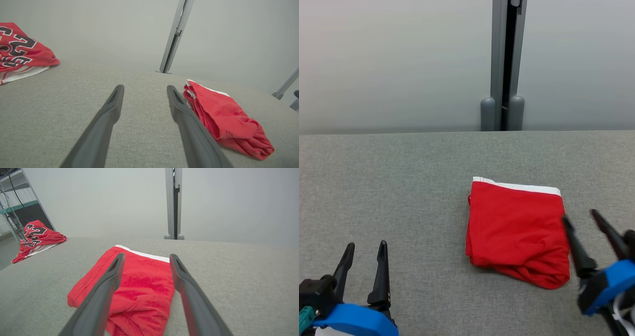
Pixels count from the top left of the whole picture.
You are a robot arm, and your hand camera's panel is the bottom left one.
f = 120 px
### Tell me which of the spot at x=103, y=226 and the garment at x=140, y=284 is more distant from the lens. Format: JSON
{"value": "spot at x=103, y=226"}

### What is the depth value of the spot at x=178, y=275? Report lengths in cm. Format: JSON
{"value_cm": 8}

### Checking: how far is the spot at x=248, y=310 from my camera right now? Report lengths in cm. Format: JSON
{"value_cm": 16}

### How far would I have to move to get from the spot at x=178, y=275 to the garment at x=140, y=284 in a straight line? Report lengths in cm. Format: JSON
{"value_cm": 12}

